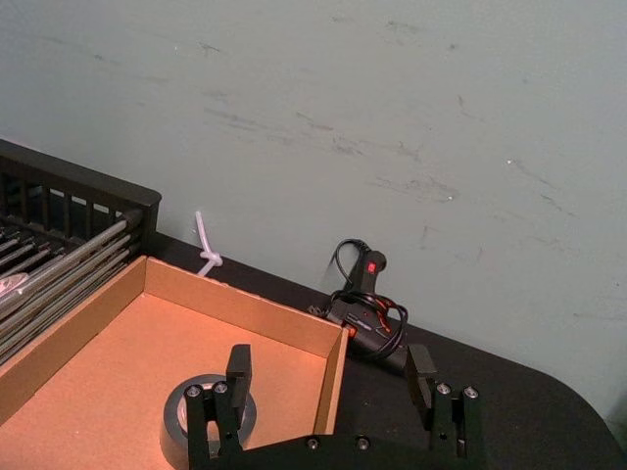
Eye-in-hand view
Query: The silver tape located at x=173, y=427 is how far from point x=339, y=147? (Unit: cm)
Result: Approx. 28.5 cm
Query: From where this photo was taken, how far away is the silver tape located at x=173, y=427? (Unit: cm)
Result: Approx. 23.7 cm
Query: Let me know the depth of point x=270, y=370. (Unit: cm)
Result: Approx. 32.9 cm
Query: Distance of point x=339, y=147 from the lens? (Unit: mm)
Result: Approx. 393 mm
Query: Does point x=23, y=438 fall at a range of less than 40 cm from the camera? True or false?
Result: True
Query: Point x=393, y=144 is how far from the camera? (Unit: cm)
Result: Approx. 38.4 cm
